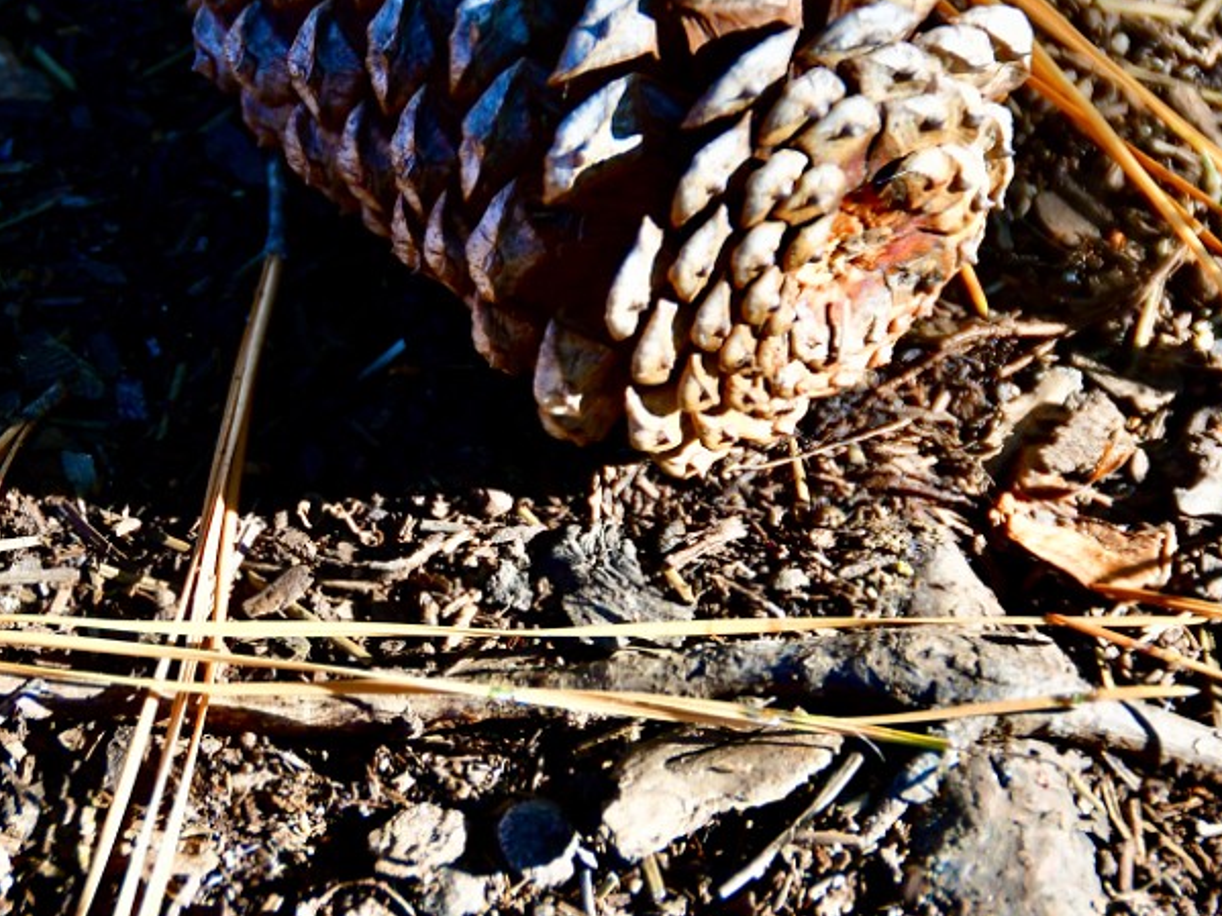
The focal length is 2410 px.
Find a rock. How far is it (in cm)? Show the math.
Position in the image: (704, 782)
Endpoints: (600, 817), (835, 739)
Size in pixels = √((835 - 600)² + (817 - 739)²) = 248 px
Actual size ≈ 2.5 cm
Distance from the camera = focal length · actual size / size in pixels = 2410 · 2.5 / 248 = 24.3 cm
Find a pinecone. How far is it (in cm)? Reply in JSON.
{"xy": [608, 74], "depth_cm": 23.6}
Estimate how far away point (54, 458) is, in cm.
26.9
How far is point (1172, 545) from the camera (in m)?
0.26
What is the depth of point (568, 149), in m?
0.23
